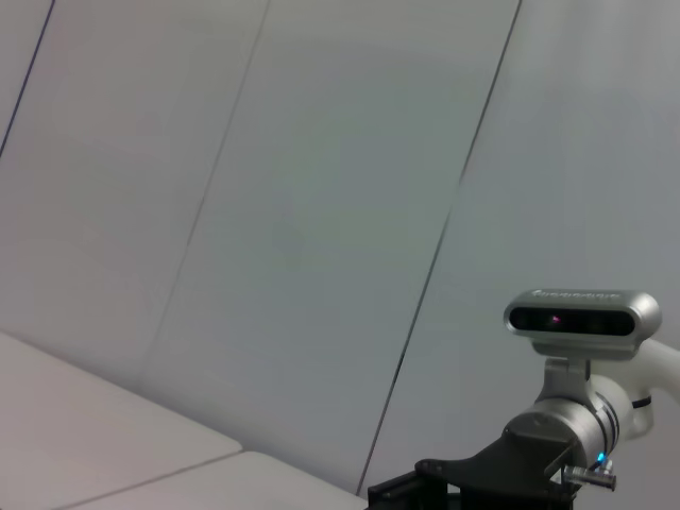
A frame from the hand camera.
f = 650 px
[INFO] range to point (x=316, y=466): 35.0 inches.
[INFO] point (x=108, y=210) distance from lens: 40.2 inches.
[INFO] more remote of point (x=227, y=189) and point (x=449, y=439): Point (x=227, y=189).
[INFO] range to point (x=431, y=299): 34.1 inches.
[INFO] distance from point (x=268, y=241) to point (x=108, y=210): 10.8 inches.
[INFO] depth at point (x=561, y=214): 32.7 inches.
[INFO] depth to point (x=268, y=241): 37.1 inches.
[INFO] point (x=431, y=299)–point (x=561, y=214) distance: 7.8 inches.
